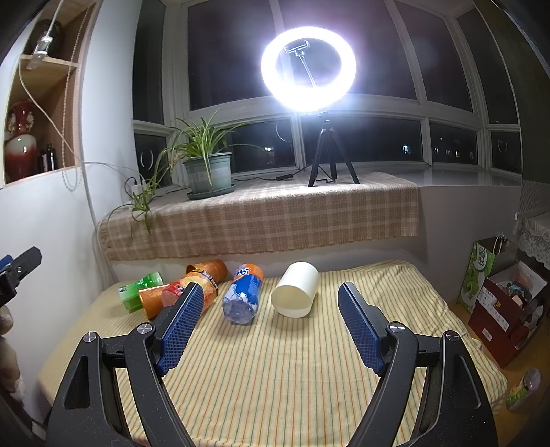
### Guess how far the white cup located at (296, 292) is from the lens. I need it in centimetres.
About 33.4 centimetres

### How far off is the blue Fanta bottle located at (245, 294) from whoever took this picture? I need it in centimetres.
About 34.6 centimetres

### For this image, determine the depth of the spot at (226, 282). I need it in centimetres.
About 49.5 centimetres

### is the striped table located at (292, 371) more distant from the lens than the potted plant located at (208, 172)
No

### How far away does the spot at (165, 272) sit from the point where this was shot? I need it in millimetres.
About 539 millimetres

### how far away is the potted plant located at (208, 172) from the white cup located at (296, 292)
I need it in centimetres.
About 37.3 centimetres

